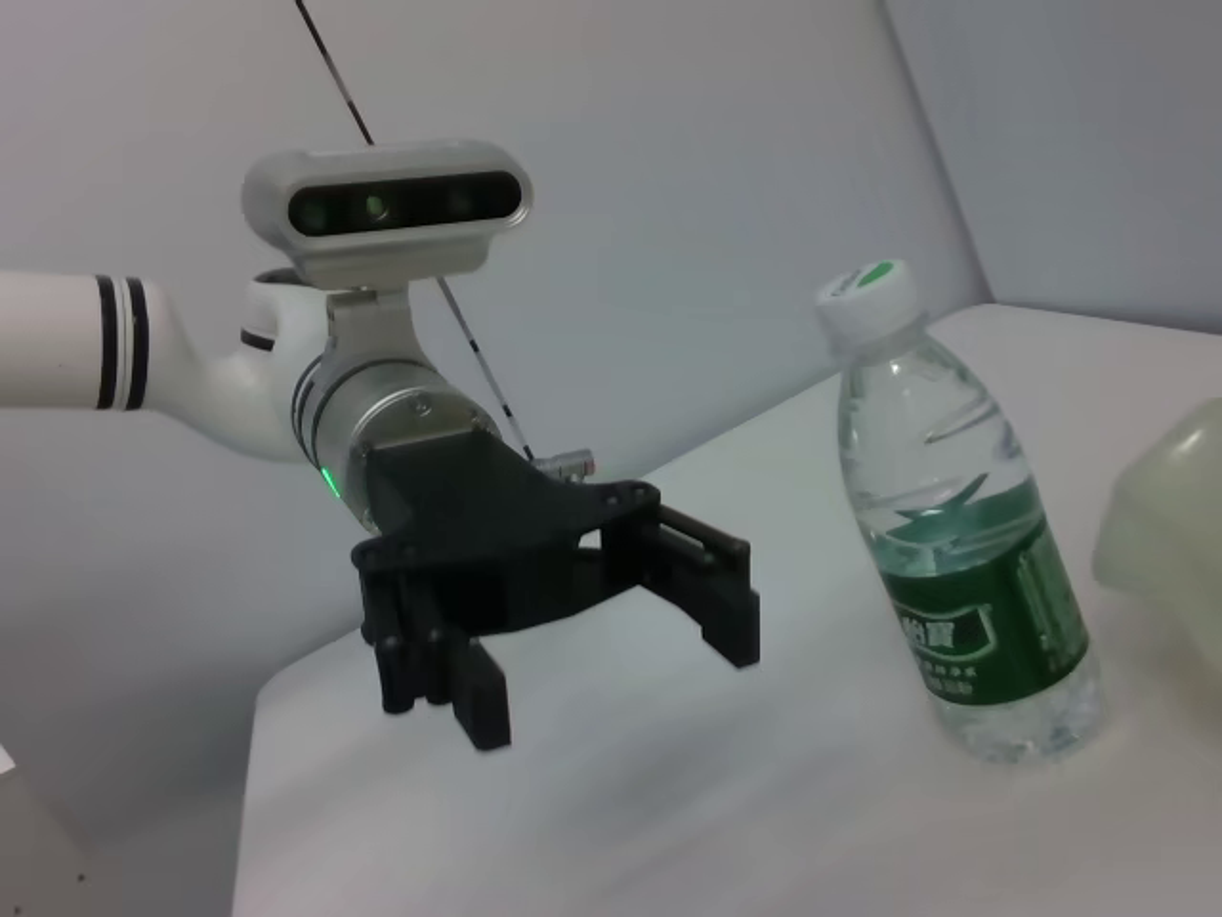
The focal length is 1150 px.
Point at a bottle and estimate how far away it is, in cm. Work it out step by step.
Pixel: (940, 486)
Edges: (853, 271), (1047, 755)
Span in pixels = √((1047 - 853)² + (755 - 271)²) = 521 px
True span ≈ 17.8 cm
Distance from the camera = focal length · true span / span in pixels = 1150 · 17.8 / 521 = 39.3 cm
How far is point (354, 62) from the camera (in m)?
0.729
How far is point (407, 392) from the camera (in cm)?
38.6
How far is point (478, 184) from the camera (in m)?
0.359
